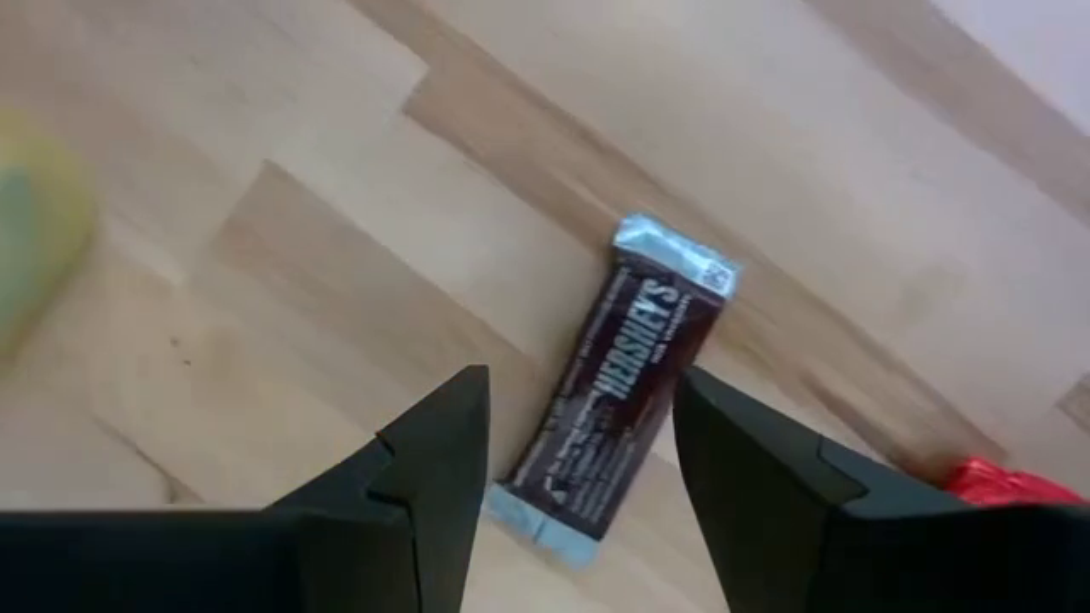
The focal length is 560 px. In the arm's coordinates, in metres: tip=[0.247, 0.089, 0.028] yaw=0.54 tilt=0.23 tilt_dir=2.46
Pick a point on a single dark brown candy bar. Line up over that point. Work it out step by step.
Single dark brown candy bar: at (627, 385)
Spot straight below the gripper: (594, 360)
Gap right in the picture ≈ 0.008 m
Gap up in the picture ≈ -0.006 m
Picture right, in the arm's axes = (cos(yaw), sin(yaw)) = (cos(0.54), sin(0.54)) = (0.858, 0.514)
Picture up, in the arm's axes = (-sin(yaw), cos(yaw)) = (-0.514, 0.858)
Move = gap right × picture right + gap up × picture up = 0.008 × (0.858, 0.514) + (-0.006) × (-0.514, 0.858) = (0.010, -0.001) m
New position = tip + move = (0.247, 0.089) + (0.010, -0.001) = (0.257, 0.088) m
Length of the move = √(0.010² + (-0.001)²) = 0.010 m
Lined up already (within 0.02 m)? 0.010 < 0.02, so yes
